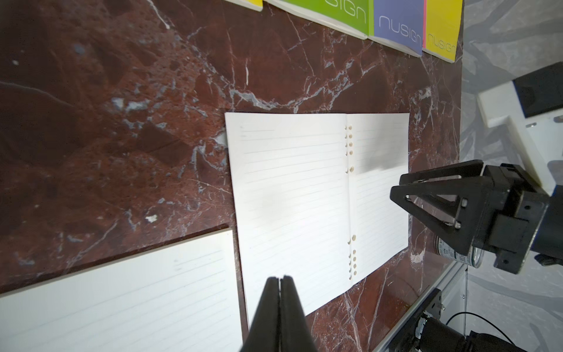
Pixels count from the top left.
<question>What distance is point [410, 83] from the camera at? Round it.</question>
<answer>32 cm</answer>
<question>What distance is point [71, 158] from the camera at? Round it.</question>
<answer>11 cm</answer>
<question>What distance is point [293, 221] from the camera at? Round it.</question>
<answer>21 cm</answer>
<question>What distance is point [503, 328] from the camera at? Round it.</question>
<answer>53 cm</answer>
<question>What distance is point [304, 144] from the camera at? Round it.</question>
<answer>21 cm</answer>
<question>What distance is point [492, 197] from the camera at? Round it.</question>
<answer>16 cm</answer>
